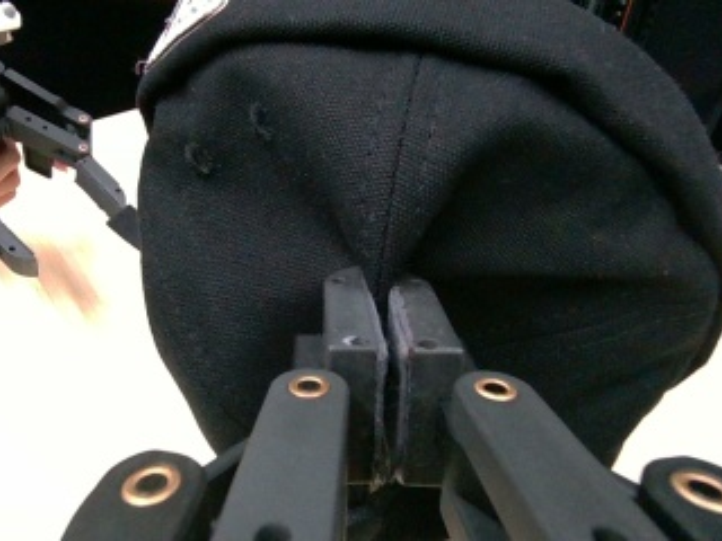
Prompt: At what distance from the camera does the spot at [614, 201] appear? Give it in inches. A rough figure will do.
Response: 4

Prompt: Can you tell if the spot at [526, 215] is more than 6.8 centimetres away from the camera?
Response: yes

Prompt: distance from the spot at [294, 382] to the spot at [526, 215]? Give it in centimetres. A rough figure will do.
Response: 6

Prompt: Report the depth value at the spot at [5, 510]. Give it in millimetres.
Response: 226

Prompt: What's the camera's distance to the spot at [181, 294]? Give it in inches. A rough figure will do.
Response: 4

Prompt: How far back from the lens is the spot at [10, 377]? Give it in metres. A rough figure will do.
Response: 0.29

